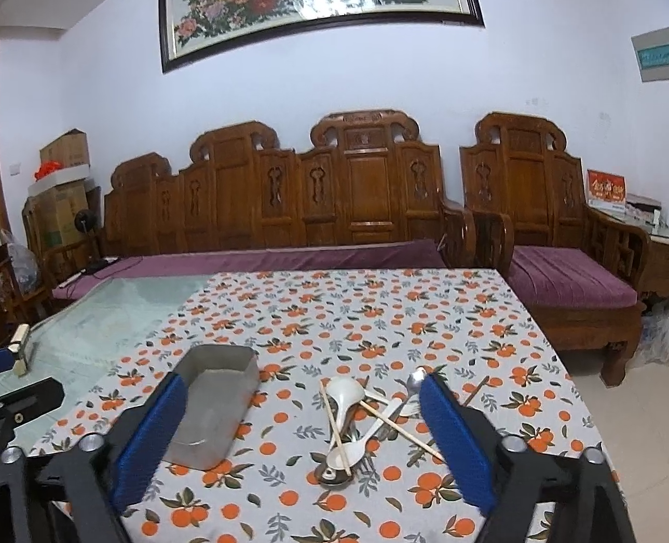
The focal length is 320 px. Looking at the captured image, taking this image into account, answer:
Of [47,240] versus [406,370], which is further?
[47,240]

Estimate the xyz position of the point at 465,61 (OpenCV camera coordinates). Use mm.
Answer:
(673, -1045, 1242)

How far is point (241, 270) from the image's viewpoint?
4.338 ft

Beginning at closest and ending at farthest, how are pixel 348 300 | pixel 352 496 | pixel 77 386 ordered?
pixel 352 496 → pixel 77 386 → pixel 348 300

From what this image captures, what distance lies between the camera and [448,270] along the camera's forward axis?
0.848m

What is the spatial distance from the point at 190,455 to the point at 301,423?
154 millimetres

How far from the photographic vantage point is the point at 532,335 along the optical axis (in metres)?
0.528

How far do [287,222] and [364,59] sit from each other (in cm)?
93.2

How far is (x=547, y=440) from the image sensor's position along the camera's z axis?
306 mm

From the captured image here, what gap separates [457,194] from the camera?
1.475m

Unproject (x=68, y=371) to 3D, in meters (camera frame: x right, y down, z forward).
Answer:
(-0.583, 0.214, 0.497)

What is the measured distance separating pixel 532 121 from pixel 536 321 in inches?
40.87

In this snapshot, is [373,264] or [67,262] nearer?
[373,264]

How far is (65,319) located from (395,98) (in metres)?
1.647

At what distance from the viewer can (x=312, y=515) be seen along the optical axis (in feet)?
0.856

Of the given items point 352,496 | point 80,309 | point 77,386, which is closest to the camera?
point 352,496

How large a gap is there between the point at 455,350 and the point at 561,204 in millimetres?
1301

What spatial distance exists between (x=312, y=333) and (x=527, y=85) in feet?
5.289

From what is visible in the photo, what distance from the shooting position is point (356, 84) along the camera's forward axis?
4.550 ft

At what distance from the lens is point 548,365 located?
0.439 m

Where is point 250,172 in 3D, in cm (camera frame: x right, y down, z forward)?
(-42.7, -51.8, 157.0)

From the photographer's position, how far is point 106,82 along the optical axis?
152.2 cm

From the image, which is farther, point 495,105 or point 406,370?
point 495,105
